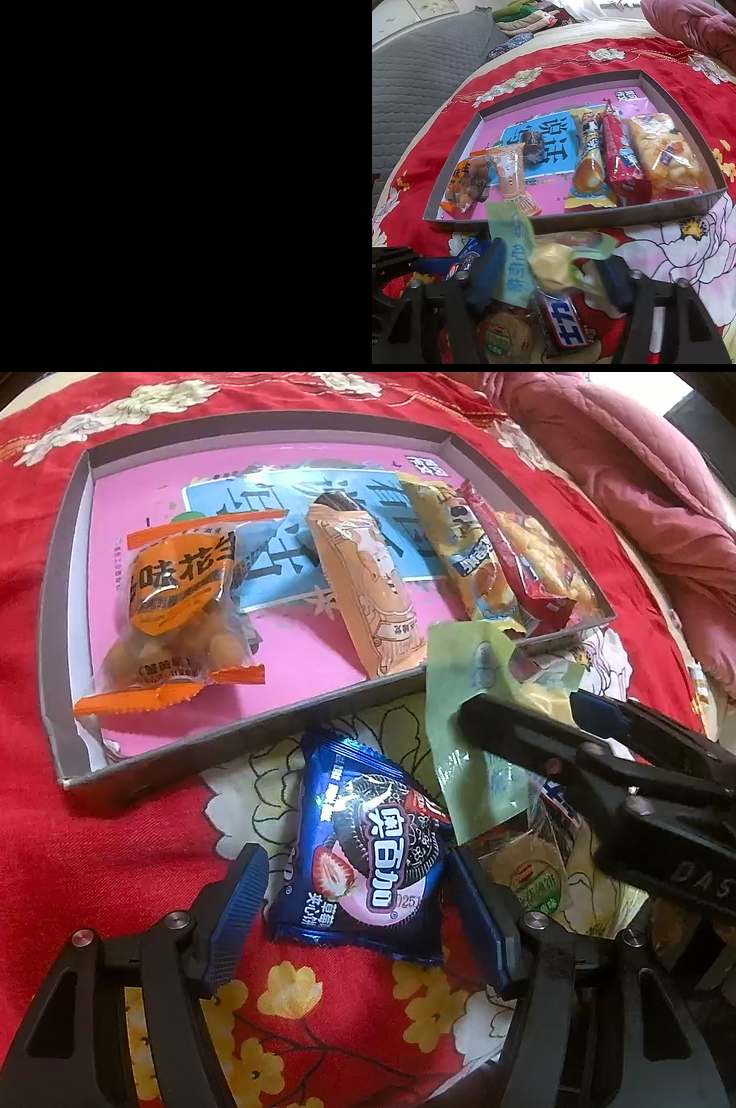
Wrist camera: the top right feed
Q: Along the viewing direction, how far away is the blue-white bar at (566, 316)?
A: Depth: 0.085 metres.
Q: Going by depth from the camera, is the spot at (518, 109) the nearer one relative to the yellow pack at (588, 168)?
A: no
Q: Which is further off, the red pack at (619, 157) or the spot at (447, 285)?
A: The more distant is the red pack at (619, 157).
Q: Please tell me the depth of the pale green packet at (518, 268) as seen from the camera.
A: Estimated at 0.093 metres.
